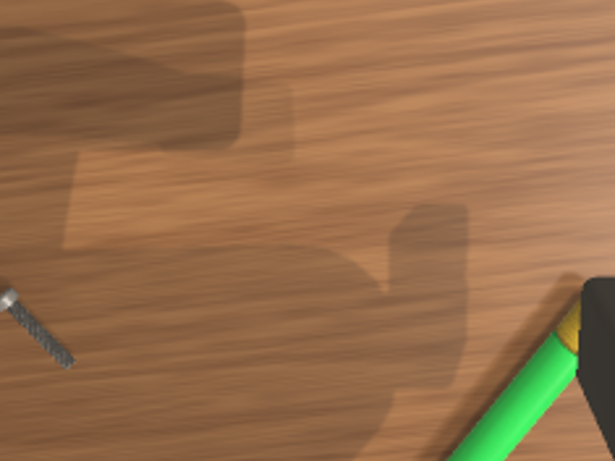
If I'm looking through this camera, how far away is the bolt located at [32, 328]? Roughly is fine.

It's 18 centimeters away.

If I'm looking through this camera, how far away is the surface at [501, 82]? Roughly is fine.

It's 16 centimeters away.

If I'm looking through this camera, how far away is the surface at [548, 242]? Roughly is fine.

It's 17 centimeters away.

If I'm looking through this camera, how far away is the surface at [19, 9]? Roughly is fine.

It's 16 centimeters away.

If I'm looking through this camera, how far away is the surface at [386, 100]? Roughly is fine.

It's 16 centimeters away.

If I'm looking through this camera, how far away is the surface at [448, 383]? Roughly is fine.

It's 19 centimeters away.

